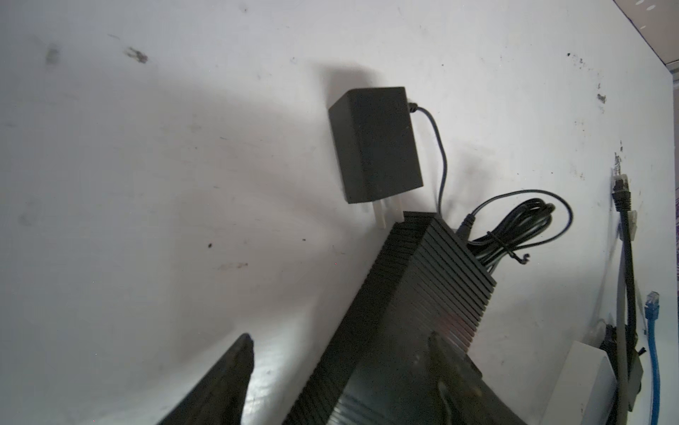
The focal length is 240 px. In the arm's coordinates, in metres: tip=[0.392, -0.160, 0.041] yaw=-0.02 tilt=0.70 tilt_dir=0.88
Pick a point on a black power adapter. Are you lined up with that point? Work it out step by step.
Black power adapter: pixel (375, 143)
Going straight down, the gripper lands at: (308, 319)
Gap right in the picture ~ 0.022 m
Gap up in the picture ~ 0.079 m
Picture right, in the arm's axes = (cos(yaw), sin(yaw)) = (cos(-0.02), sin(-0.02)) = (1.000, -0.020)
Picture up, in the arm's axes = (-sin(yaw), cos(yaw)) = (0.020, 1.000)
Move = gap right * picture right + gap up * picture up = 0.022 * (1.000, -0.020) + 0.079 * (0.020, 1.000) = (0.024, 0.079) m
New position = tip + move = (0.392, -0.160) + (0.024, 0.079) = (0.416, -0.081) m
Distance to move = sqrt(0.024**2 + 0.079**2) = 0.083 m
Lined up (within 0.02 m)? 0.083 >= 0.02, so no
